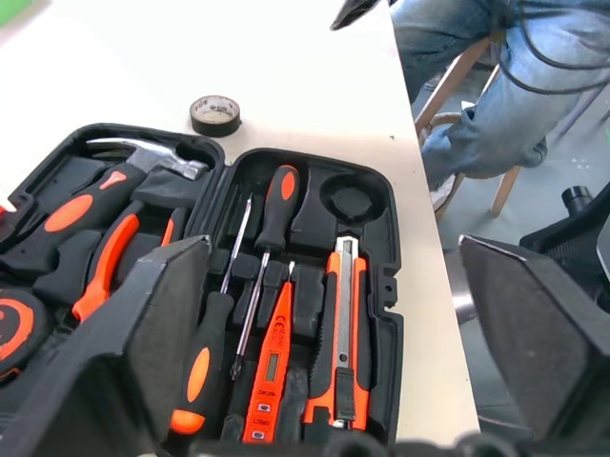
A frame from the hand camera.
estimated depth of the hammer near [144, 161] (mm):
296
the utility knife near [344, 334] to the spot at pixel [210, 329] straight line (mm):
82
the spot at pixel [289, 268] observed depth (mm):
261
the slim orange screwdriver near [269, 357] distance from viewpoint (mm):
222
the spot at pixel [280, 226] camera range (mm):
271
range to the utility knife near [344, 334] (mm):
238
